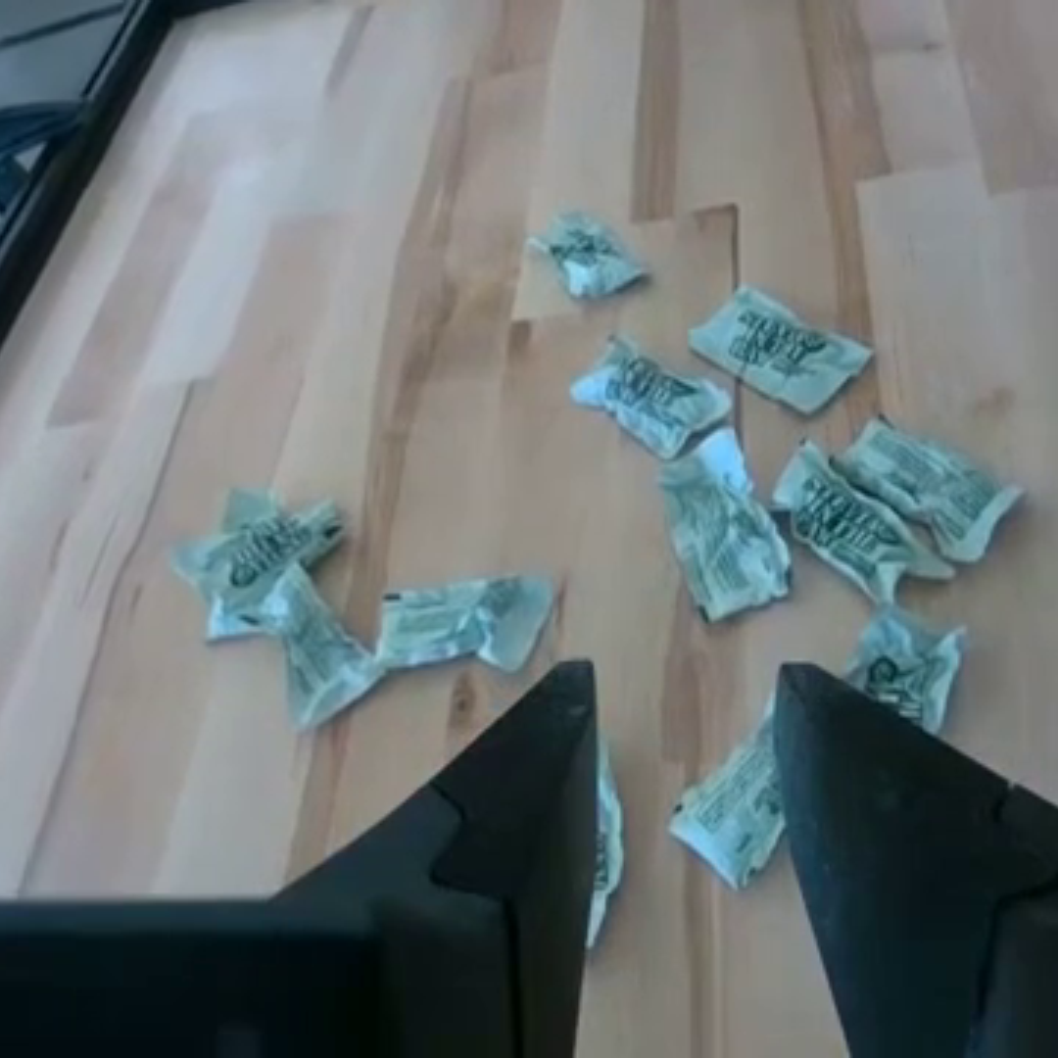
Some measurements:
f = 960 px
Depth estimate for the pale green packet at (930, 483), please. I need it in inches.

10.6 inches

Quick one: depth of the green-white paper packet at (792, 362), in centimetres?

30.8 centimetres

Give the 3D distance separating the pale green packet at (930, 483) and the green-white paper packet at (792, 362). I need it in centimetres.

6.5 centimetres

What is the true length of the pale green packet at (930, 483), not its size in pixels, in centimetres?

4.7 centimetres

